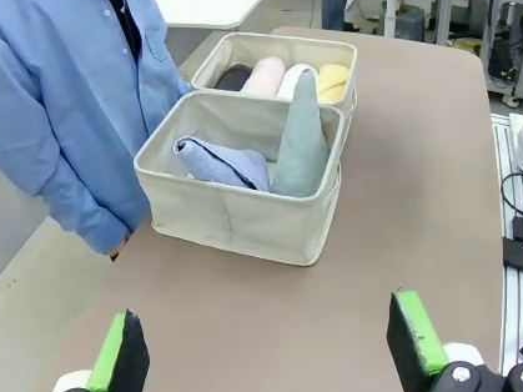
Input: does the point at column 305, row 188 sit further than 40 centimeters away from the lens
Return a boolean.
Output: True
Input: Which would the camera see as farther away: the point at column 476, row 50 or the table seen at column 407, row 230?
Output: The point at column 476, row 50 is further.
Input: If I'm looking through this camera, how far away is the point at column 297, row 160?
Output: 66.3 centimeters, roughly.
Input: Which is closer to where the photo was taken from, the point at column 187, row 37 or the point at column 427, row 304?
Output: That would be the point at column 427, row 304.
